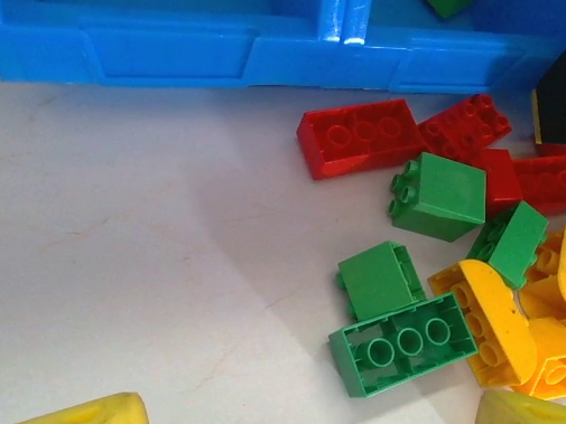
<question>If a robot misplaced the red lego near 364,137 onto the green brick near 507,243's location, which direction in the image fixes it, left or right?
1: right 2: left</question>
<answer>2</answer>
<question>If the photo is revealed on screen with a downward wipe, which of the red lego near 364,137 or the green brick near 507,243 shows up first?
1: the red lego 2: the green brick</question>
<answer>1</answer>
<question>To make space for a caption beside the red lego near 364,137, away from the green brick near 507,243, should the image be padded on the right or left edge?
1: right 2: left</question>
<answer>2</answer>
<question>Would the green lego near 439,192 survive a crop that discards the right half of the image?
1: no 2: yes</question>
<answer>1</answer>
